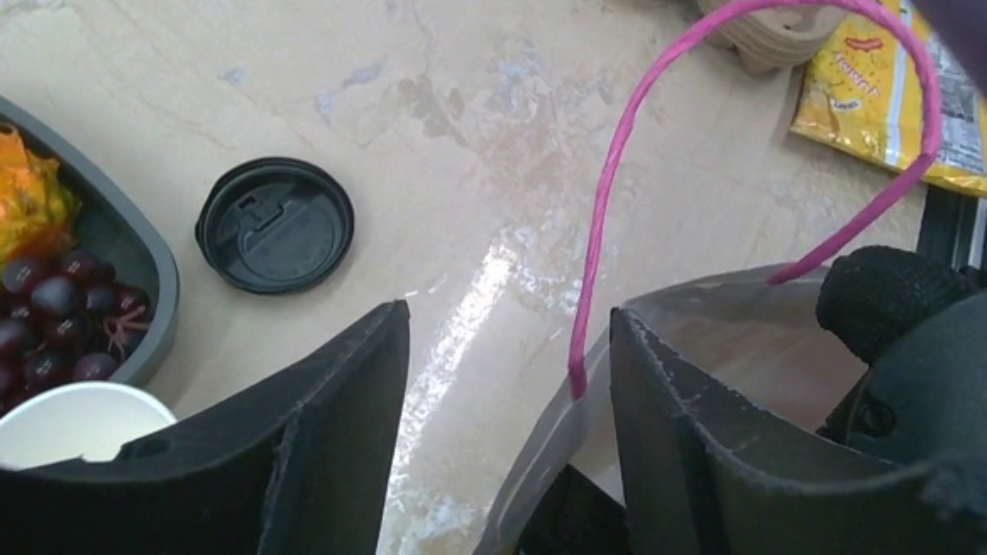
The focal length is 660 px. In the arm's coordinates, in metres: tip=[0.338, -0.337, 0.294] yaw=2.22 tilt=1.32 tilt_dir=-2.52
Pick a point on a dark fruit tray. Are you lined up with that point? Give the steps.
Dark fruit tray: at (114, 229)
Going straight down, the gripper lands at: (472, 468)
Error right in the picture ≈ -0.222 m
Error up in the picture ≈ 0.129 m
Picture right, in the arm's axes = (cos(yaw), sin(yaw)) = (cos(2.22), sin(2.22)) = (-0.605, 0.797)
Picture up, in the arm's axes = (-sin(yaw), cos(yaw)) = (-0.797, -0.605)
Move = error right × picture right + error up × picture up = -0.222 × (-0.605, 0.797) + 0.129 × (-0.797, -0.605) = (0.031, -0.255) m
New position = tip + move = (0.338, -0.337) + (0.031, -0.255) = (0.369, -0.592) m
Distance to move = √(0.031² + (-0.255)²) = 0.257 m
Lined up (within 0.02 m)? 0.257 ≥ 0.02, so no
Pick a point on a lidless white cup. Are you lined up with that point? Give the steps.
Lidless white cup: at (87, 420)
Going straight down, the gripper lands at: (472, 468)
Error right in the picture ≈ -0.171 m
Error up in the picture ≈ 0.006 m
Picture right, in the arm's axes = (cos(yaw), sin(yaw)) = (cos(2.22), sin(2.22)) = (-0.605, 0.797)
Picture up, in the arm's axes = (-sin(yaw), cos(yaw)) = (-0.797, -0.605)
Move = error right × picture right + error up × picture up = -0.171 × (-0.605, 0.797) + 0.006 × (-0.797, -0.605) = (0.099, -0.140) m
New position = tip + move = (0.338, -0.337) + (0.099, -0.140) = (0.437, -0.477) m
Distance to move = √(0.099² + (-0.140)²) = 0.171 m
Lined up (within 0.02 m)? 0.171 ≥ 0.02, so no
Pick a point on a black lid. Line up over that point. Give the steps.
Black lid: at (275, 220)
Going straight down, the gripper lands at: (472, 468)
Error right in the picture ≈ -0.134 m
Error up in the picture ≈ 0.146 m
Picture right, in the arm's axes = (cos(yaw), sin(yaw)) = (cos(2.22), sin(2.22)) = (-0.605, 0.797)
Picture up, in the arm's axes = (-sin(yaw), cos(yaw)) = (-0.797, -0.605)
Move = error right × picture right + error up × picture up = -0.134 × (-0.605, 0.797) + 0.146 × (-0.797, -0.605) = (-0.035, -0.195) m
New position = tip + move = (0.338, -0.337) + (-0.035, -0.195) = (0.303, -0.532) m
Distance to move = √((-0.035)² + (-0.195)²) = 0.198 m
Lined up already (within 0.02 m)? 0.198 ≥ 0.02, so no
